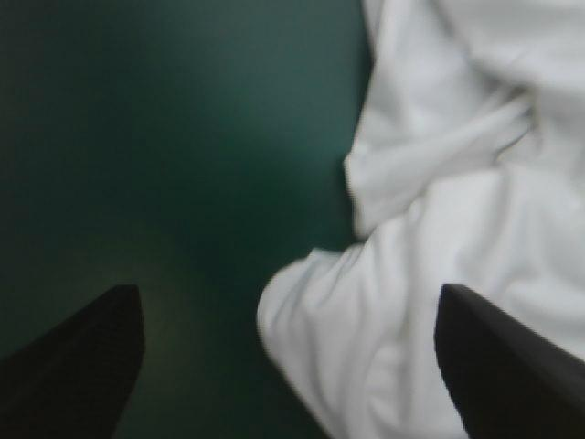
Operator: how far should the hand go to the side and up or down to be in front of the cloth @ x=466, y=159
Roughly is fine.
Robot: 97 mm right and 3 mm up
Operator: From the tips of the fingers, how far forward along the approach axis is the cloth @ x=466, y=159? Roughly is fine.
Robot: 139 mm
